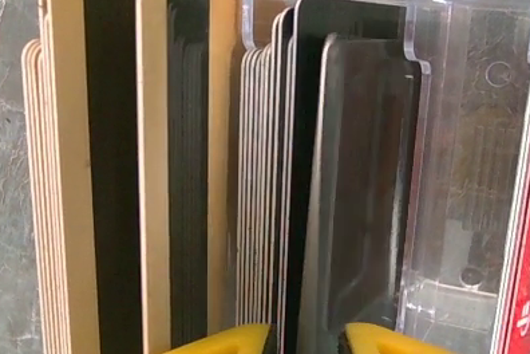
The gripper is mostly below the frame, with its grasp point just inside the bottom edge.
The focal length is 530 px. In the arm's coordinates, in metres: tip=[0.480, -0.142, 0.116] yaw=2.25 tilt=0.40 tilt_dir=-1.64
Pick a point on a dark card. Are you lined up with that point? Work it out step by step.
Dark card: at (347, 231)
Going straight down, the gripper lands at: (308, 344)
Gap right in the image ≈ 0.005 m
Gap up in the image ≈ 0.019 m
Image right, in the arm's axes = (cos(yaw), sin(yaw)) = (cos(2.25), sin(2.25)) = (-0.628, 0.778)
Image up, in the arm's axes = (-sin(yaw), cos(yaw)) = (-0.778, -0.628)
Move = gap right * image right + gap up * image up = 0.005 * (-0.628, 0.778) + 0.019 * (-0.778, -0.628) = (-0.018, -0.008) m
Target = tip + move = (0.480, -0.142) + (-0.018, -0.008) = (0.462, -0.150) m
Length of the move = sqrt((-0.018)^2 + (-0.008)^2) = 0.01970 m
Lined up (within 0.02 m)? 0.01970 < 0.02, so yes
